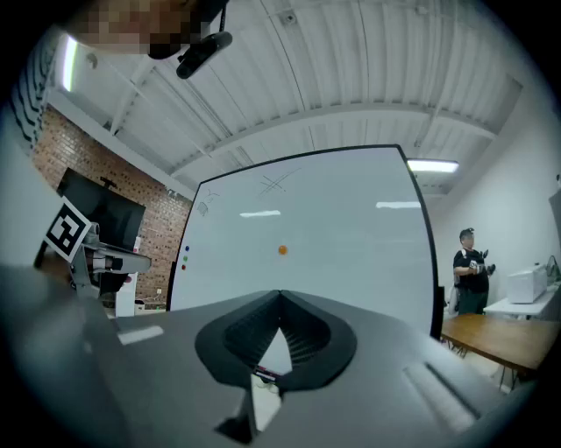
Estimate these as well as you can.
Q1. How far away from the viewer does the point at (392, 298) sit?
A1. 27.1 cm

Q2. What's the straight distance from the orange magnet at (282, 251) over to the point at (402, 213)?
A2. 43.0 cm

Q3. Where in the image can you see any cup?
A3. not in view

